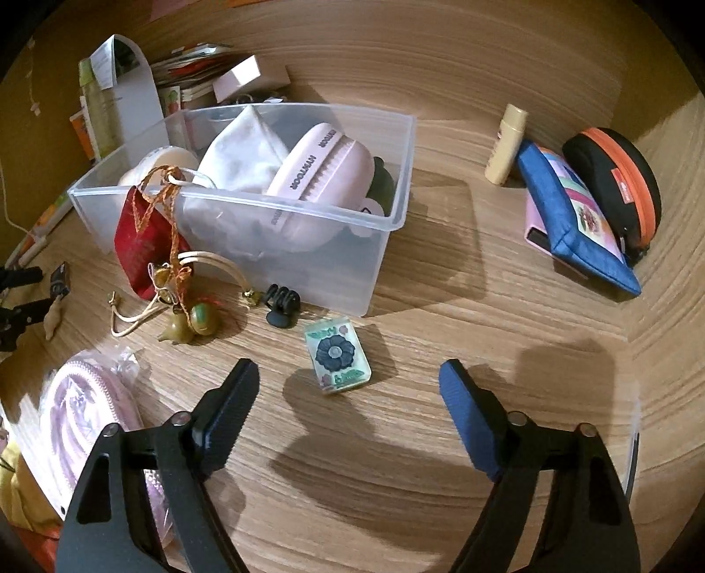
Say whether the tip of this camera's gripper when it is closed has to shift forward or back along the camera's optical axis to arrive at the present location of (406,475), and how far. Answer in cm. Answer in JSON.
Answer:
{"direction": "back", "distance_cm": 2.4}

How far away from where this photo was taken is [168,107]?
224 mm

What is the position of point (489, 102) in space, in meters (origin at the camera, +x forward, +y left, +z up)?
(0.233, -0.169, 0.228)

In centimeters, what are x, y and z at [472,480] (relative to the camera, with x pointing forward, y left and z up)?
(10.2, -6.2, -9.2)

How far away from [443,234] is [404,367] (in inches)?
4.71

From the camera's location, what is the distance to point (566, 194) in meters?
0.16

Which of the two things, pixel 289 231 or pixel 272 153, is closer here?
pixel 289 231

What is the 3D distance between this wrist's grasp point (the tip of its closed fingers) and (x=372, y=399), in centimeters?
1.9

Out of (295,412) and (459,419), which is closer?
(459,419)

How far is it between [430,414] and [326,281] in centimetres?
8.6

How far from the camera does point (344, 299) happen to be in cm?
14.7

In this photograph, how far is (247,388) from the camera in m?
0.10

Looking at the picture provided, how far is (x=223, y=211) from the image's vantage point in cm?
11.1

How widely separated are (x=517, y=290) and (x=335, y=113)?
0.21m

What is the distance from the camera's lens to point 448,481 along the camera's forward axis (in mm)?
103

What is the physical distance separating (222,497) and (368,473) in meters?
0.07

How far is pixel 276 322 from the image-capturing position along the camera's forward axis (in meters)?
0.15

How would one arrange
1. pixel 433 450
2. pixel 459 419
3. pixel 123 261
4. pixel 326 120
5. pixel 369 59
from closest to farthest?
pixel 459 419 < pixel 433 450 < pixel 123 261 < pixel 326 120 < pixel 369 59

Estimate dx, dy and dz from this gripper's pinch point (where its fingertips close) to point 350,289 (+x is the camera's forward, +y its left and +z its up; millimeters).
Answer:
(10, 0, 39)

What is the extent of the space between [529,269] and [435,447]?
0.538 feet

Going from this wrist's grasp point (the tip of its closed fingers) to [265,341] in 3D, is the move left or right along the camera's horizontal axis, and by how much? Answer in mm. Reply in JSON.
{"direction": "left", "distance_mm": 47}

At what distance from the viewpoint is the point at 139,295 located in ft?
0.49

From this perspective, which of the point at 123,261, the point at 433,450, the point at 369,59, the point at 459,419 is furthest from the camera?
the point at 369,59

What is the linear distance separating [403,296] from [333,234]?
7.6 centimetres

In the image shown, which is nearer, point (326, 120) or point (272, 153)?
point (272, 153)

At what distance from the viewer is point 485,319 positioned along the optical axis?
16.0cm

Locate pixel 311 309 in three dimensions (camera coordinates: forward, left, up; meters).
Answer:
(0.159, 0.021, -0.009)
